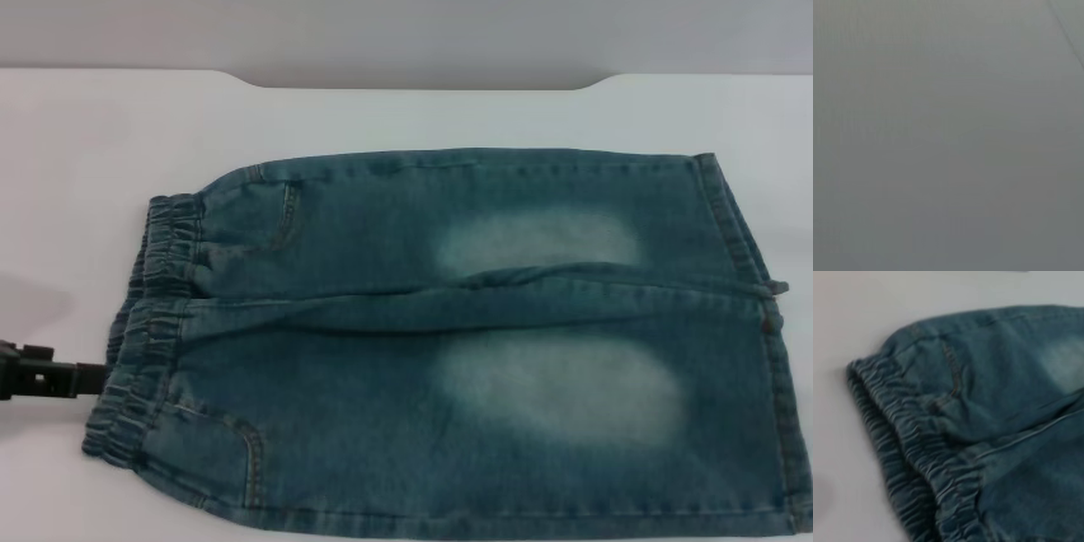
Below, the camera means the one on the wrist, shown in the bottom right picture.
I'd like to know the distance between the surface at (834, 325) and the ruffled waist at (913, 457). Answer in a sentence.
Taking depth into account, the surface at (834, 325) and the ruffled waist at (913, 457) are 0.160 metres apart.
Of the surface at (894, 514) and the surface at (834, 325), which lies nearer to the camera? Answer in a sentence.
Checking the surface at (894, 514) against the surface at (834, 325), the one with less depth is the surface at (894, 514).
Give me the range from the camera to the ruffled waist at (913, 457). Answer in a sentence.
Looking through the camera, the ruffled waist at (913, 457) is about 0.277 metres away.
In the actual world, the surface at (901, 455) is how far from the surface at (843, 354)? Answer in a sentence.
The vector from the surface at (901, 455) to the surface at (843, 354) has a length of 0.116 metres.
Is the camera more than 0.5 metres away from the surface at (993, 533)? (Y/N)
N
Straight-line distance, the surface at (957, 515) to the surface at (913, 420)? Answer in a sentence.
From the surface at (957, 515) to the surface at (913, 420) it is 0.083 metres.
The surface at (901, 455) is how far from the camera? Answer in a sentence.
In this image, the depth of the surface at (901, 455) is roughly 0.279 metres.
